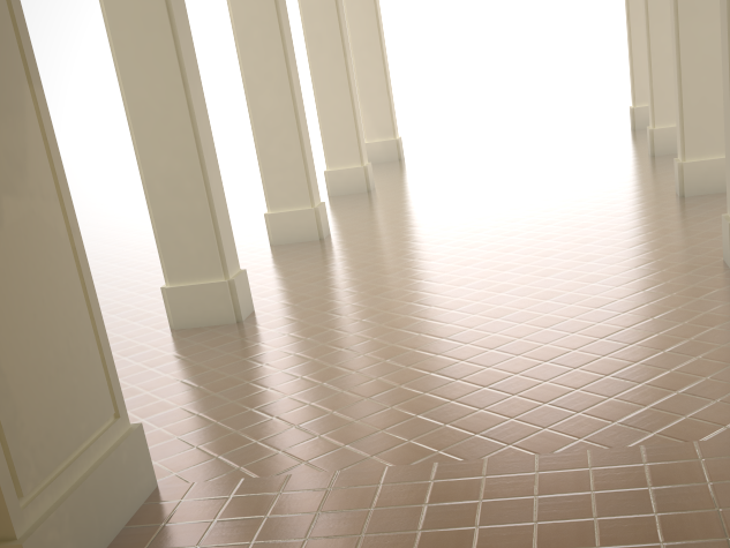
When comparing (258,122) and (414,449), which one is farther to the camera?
(258,122)

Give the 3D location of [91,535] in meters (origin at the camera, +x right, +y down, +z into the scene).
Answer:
(-1.45, 1.39, 5.34)

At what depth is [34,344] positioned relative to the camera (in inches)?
204

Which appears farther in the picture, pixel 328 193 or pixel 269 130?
pixel 328 193

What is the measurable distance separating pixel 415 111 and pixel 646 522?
95.5 ft

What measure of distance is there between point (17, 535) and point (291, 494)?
61.8 inches

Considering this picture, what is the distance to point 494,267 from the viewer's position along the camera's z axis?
1052cm

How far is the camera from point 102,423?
5.75m

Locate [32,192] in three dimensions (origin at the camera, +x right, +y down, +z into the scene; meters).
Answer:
(-1.70, -0.41, 5.40)

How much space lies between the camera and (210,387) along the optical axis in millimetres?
8023

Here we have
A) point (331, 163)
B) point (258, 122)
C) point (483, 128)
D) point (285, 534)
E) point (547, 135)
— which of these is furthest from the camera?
point (483, 128)

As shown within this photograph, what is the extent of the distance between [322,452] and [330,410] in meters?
0.77

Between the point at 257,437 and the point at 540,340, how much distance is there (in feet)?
7.97

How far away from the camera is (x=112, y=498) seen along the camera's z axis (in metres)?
5.63

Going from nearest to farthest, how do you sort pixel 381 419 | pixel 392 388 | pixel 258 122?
pixel 381 419 < pixel 392 388 < pixel 258 122

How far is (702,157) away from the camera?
12.5m

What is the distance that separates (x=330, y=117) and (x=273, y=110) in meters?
3.86

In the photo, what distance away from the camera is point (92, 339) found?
5.79 meters

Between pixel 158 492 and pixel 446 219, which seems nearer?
pixel 158 492

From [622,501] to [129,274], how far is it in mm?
9386

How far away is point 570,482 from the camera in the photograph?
5318 millimetres

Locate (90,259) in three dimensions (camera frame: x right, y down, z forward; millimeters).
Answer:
(-3908, -185, 14861)

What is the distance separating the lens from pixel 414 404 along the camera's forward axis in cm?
690
